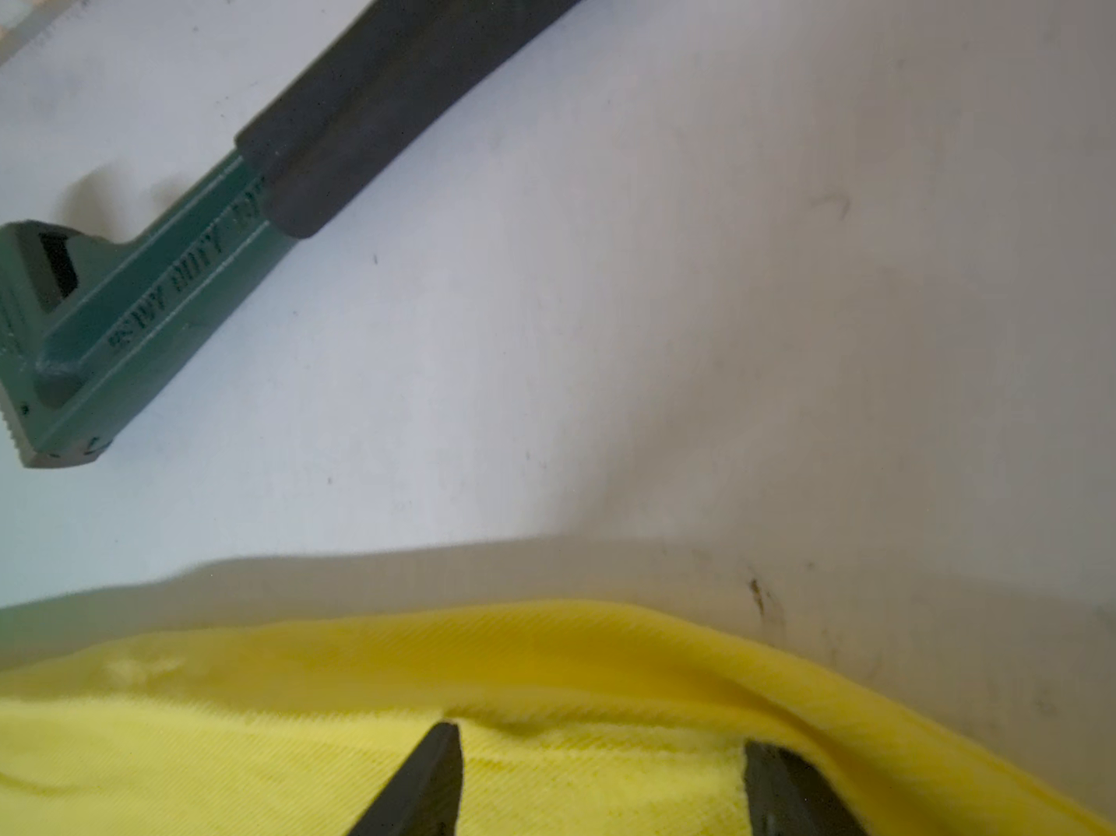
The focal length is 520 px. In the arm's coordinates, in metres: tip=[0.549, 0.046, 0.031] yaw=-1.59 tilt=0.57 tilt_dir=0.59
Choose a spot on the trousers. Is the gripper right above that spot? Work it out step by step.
Trousers: pixel (163, 792)
Where the gripper would land: (607, 738)
Gap right in the picture ≈ -0.133 m
Gap up in the picture ≈ -0.039 m
Picture right, in the arm's axes = (cos(yaw), sin(yaw)) = (cos(-1.59), sin(-1.59)) = (-0.019, -1.000)
Picture up, in the arm's axes = (-sin(yaw), cos(yaw)) = (1.000, -0.019)
Move = gap right × picture right + gap up × picture up = -0.133 × (-0.019, -1.000) + (-0.039) × (1.000, -0.019) = (-0.036, 0.134) m
Target = tip + move = (0.549, 0.046) + (-0.036, 0.134) = (0.513, 0.180) m
Length of the move = √((-0.036)² + 0.134²) = 0.139 m
Lined up (within 0.02 m)? 0.139 ≥ 0.02, so no
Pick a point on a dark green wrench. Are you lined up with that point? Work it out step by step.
Dark green wrench: pixel (163, 298)
Where the gripper would land: (607, 738)
Gap right in the picture ≈ -0.116 m
Gap up in the picture ≈ 0.087 m
Picture right, in the arm's axes = (cos(yaw), sin(yaw)) = (cos(-1.59), sin(-1.59)) = (-0.019, -1.000)
Picture up, in the arm's axes = (-sin(yaw), cos(yaw)) = (1.000, -0.019)
Move = gap right × picture right + gap up × picture up = -0.116 × (-0.019, -1.000) + 0.087 × (1.000, -0.019) = (0.089, 0.114) m
Target = tip + move = (0.549, 0.046) + (0.089, 0.114) = (0.638, 0.160) m
Length of the move = √(0.089² + 0.114²) = 0.145 m
Lined up (within 0.02 m)? 0.145 ≥ 0.02, so no
